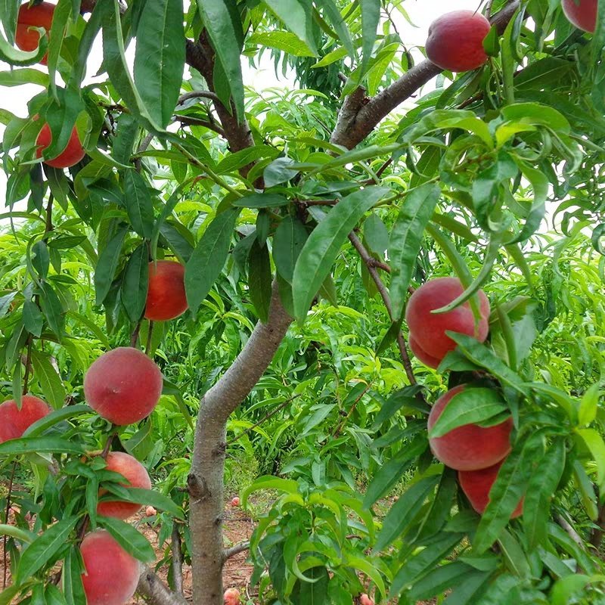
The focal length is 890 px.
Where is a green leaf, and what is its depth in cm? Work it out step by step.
Pixel: (408, 241)
Edges: (392, 318), (423, 185)
Size in pixels = √((423 - 392)² + (318 - 185)²) = 137 px
Physical size ≈ 11.3 cm
Depth = focal length · physical size / size in pixels = 890 · 11.3 / 137 = 73.4 cm
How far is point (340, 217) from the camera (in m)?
0.771
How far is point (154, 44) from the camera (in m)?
0.695
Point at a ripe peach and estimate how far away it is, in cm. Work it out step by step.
Pixel: (469, 440)
Edges: (428, 423), (506, 454)
Size in pixels = √((506 - 428)² + (454 - 423)²) = 84 px
Physical size ≈ 7.4 cm
Depth = focal length · physical size / size in pixels = 890 · 7.4 / 84 = 78.4 cm
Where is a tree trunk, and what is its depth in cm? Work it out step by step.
Pixel: (215, 451)
Edges: (194, 601), (274, 283)
Size in pixels = √((274 - 194)² + (601 - 283)²) = 328 px
Physical size ≈ 48.4 cm
Depth = focal length · physical size / size in pixels = 890 · 48.4 / 328 = 131.3 cm
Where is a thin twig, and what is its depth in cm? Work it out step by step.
Pixel: (386, 303)
Edges: (352, 232), (415, 383)
Size in pixels = √((415 - 352)² + (383 - 232)²) = 164 px
Physical size ≈ 16.5 cm
Depth = focal length · physical size / size in pixels = 890 · 16.5 / 164 = 89.5 cm
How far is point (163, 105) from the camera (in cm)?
69.0
